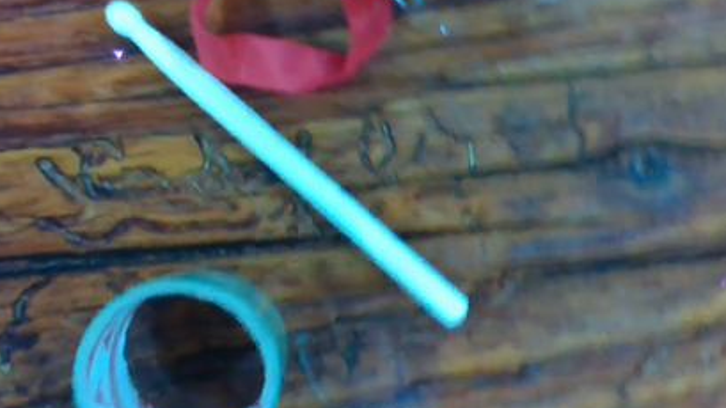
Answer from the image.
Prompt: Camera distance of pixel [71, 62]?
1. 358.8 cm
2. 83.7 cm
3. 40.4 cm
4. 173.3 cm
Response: 3

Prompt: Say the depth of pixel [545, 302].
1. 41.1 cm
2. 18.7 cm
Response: 1

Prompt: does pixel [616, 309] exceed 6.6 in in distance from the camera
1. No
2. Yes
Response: 2

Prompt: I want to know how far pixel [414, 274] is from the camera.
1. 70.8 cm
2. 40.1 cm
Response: 2

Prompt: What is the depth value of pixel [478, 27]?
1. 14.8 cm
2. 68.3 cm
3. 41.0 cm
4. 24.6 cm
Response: 3

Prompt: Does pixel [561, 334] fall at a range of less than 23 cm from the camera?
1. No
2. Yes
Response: 1

